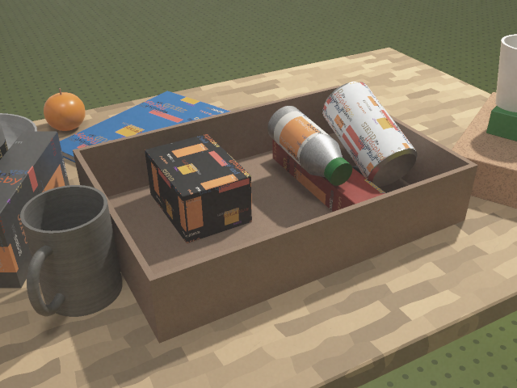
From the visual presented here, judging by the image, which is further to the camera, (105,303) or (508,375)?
(508,375)

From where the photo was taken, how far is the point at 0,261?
1.830 ft

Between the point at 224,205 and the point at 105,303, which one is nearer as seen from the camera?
the point at 105,303

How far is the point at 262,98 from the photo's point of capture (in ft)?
3.165

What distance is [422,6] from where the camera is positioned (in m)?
4.206

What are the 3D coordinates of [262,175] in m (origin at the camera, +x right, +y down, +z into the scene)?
(0.006, -0.025, 0.751)

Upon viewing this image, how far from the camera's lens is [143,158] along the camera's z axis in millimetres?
710

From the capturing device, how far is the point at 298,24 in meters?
3.873

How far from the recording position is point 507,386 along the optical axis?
140.2cm

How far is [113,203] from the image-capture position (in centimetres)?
69.9

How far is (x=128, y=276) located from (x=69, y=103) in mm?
379

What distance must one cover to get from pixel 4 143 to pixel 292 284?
1.154 ft

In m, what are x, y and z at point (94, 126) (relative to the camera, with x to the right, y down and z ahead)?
(-0.247, -0.102, 0.859)

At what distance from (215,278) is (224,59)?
116.12 inches

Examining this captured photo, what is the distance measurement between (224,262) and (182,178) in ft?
0.499

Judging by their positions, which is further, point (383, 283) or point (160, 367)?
point (383, 283)

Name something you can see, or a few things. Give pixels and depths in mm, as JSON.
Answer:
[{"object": "box", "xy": [199, 187], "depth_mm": 610}, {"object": "can", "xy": [369, 133], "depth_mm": 661}]

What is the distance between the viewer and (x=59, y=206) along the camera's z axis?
0.557 meters
